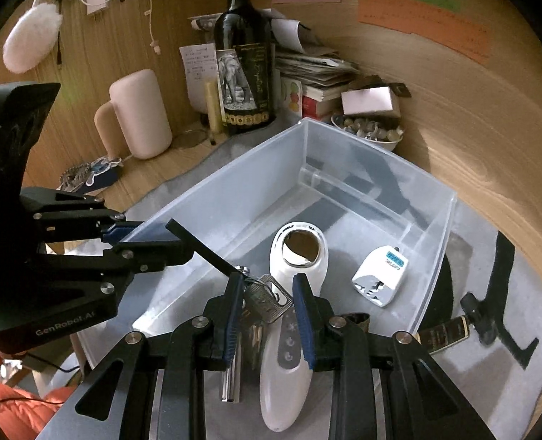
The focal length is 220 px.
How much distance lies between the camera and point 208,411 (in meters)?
0.107

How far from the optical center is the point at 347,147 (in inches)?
7.56

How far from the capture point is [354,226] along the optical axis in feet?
0.693

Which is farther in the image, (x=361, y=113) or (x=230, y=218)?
(x=361, y=113)

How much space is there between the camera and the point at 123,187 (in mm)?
289

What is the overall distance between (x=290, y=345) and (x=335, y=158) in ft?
0.571

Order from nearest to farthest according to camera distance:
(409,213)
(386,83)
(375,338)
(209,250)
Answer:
(375,338), (209,250), (409,213), (386,83)

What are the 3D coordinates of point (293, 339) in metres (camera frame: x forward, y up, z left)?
(0.126, -0.076, -0.015)

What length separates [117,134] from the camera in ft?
0.920

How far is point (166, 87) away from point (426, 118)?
1.465 feet

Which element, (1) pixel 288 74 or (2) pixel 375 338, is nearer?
(2) pixel 375 338

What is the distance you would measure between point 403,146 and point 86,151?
1.807 ft

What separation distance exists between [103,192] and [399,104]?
0.495m

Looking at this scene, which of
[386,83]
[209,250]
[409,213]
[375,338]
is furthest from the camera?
[386,83]

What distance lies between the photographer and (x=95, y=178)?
0.269 metres

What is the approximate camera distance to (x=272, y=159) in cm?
19.6

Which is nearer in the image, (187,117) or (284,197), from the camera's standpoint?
(284,197)

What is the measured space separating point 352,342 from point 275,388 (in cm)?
7.9

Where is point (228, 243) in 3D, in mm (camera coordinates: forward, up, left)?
(203, -22, 40)

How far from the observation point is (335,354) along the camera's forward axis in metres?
0.064

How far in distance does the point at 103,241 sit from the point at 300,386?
155mm

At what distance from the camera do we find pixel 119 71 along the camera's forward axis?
24.3cm

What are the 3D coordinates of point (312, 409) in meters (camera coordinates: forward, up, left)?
(0.108, -0.130, -0.030)
